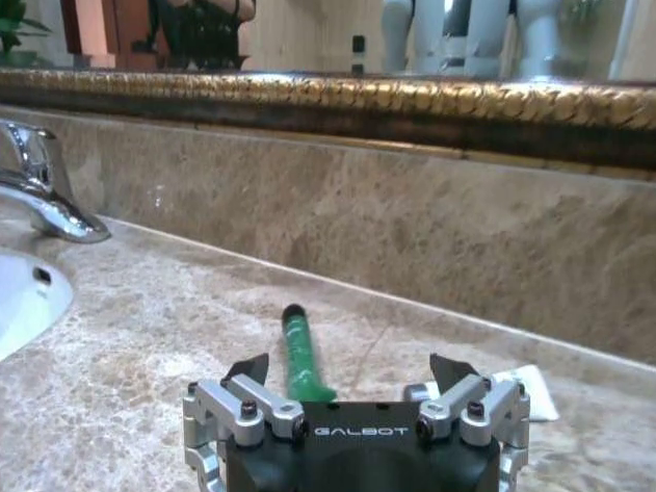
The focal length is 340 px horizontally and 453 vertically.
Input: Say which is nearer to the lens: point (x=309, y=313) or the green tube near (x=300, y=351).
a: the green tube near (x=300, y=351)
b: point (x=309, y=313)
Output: a: the green tube near (x=300, y=351)
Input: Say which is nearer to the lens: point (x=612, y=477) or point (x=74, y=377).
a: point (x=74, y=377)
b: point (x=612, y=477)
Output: b: point (x=612, y=477)
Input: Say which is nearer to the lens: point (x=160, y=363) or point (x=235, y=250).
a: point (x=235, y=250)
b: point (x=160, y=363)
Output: b: point (x=160, y=363)
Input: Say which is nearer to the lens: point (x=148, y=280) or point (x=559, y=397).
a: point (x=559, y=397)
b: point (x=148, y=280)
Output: a: point (x=559, y=397)
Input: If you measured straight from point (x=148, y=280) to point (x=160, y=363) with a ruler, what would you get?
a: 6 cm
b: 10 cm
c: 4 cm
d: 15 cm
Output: d: 15 cm
